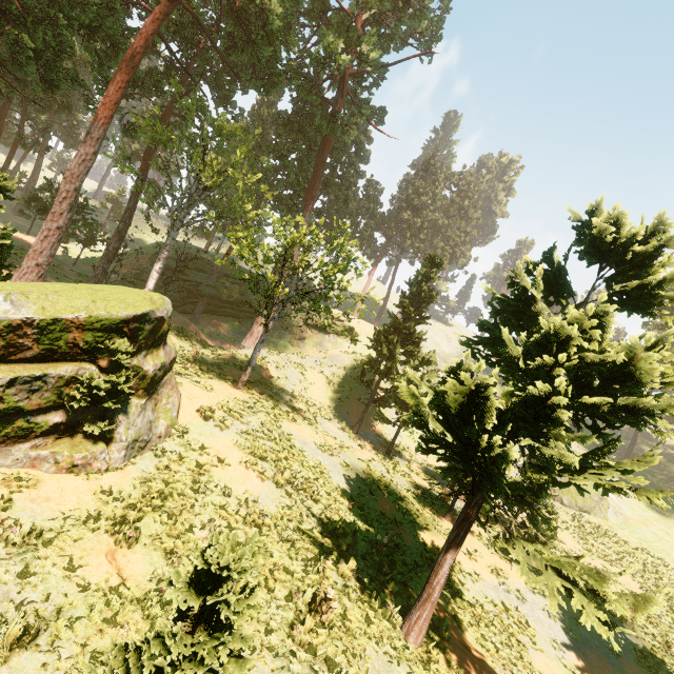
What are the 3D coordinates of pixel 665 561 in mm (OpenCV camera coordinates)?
(24975, 17118, 25656)

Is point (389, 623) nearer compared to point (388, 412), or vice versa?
point (389, 623)

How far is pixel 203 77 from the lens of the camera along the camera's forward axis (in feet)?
101

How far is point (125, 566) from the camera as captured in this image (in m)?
7.48

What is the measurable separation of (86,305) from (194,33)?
2865cm

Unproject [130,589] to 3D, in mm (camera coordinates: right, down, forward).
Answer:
(-4322, 5268, 7039)

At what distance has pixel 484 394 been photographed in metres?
7.80

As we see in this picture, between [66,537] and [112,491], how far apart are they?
1.76 m

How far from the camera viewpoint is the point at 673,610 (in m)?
19.9

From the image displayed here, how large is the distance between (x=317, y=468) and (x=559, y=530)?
24.0m

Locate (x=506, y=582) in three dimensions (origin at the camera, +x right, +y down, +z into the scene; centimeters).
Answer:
(789, 1148, 1573)

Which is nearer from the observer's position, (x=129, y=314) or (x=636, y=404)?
(x=636, y=404)

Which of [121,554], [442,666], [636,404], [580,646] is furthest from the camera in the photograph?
[580,646]

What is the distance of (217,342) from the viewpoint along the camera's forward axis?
112 ft

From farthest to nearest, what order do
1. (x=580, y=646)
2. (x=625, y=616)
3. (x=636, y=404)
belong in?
(x=625, y=616), (x=580, y=646), (x=636, y=404)

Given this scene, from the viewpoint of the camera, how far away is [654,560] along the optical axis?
25.6 metres

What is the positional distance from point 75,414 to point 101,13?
25.6m

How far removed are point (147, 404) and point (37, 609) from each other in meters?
6.08

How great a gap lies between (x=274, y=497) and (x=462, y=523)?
20.7 ft

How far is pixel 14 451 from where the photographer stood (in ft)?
27.6

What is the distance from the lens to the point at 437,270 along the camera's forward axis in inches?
1112

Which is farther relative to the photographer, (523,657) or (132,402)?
(523,657)

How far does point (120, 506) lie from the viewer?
8.92 metres
